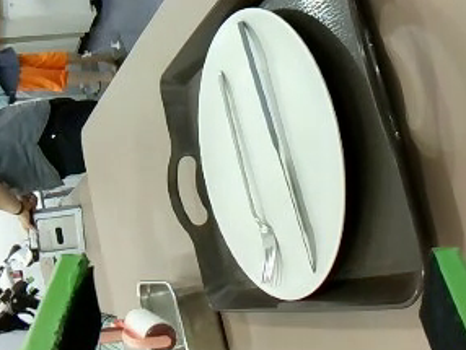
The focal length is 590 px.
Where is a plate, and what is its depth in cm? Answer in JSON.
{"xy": [305, 108], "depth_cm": 45.3}
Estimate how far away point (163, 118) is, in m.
0.807
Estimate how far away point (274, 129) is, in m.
0.502
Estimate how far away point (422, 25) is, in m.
0.363
